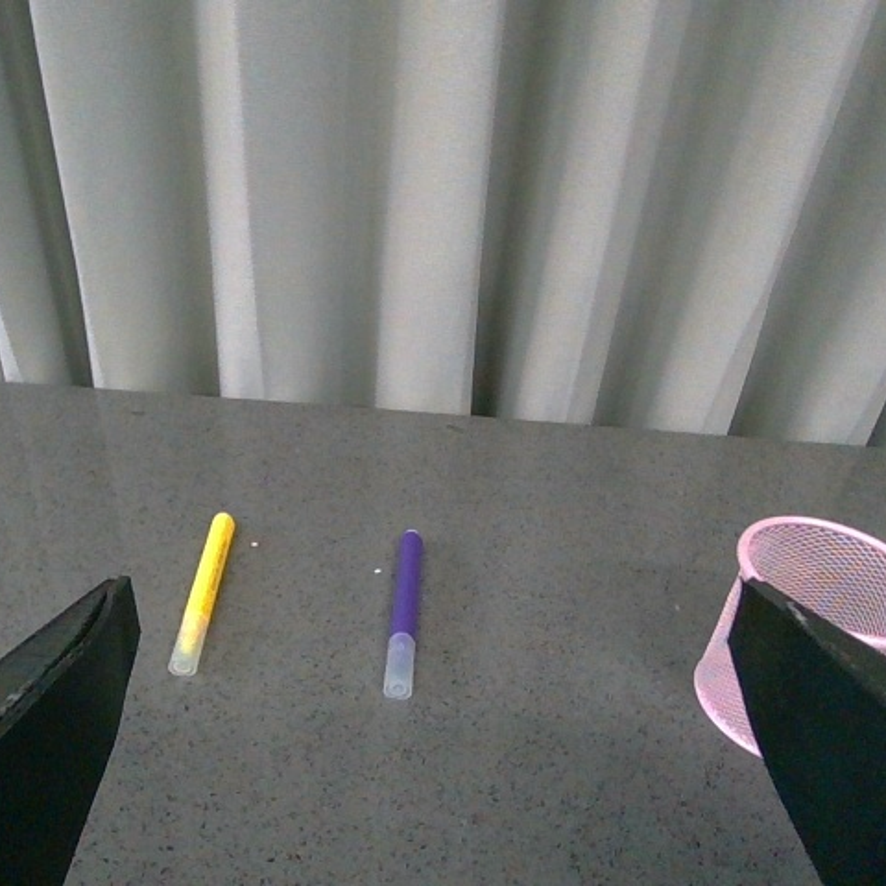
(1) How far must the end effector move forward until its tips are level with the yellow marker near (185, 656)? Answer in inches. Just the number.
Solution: 8.9
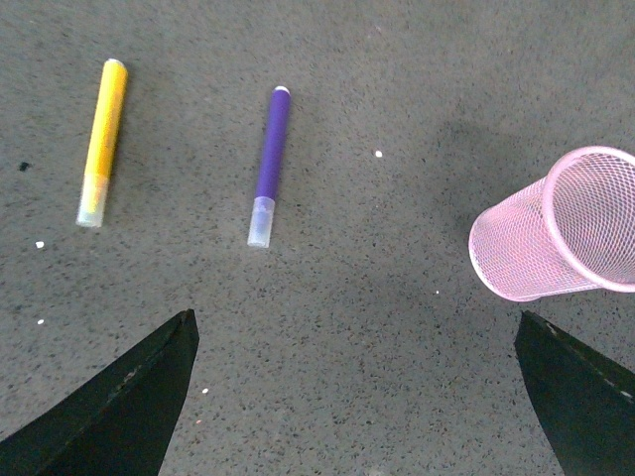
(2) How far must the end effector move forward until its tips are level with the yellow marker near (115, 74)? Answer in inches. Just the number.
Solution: 9.5
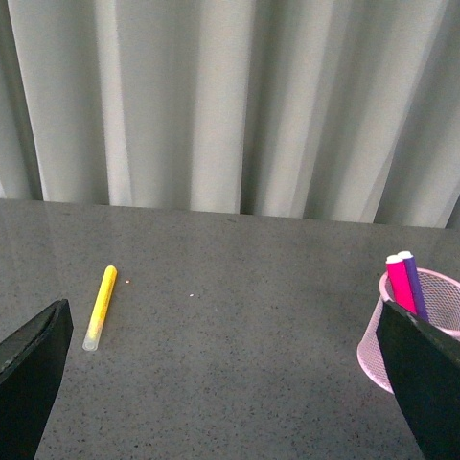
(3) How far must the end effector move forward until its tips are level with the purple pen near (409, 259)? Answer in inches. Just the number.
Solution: 7.7
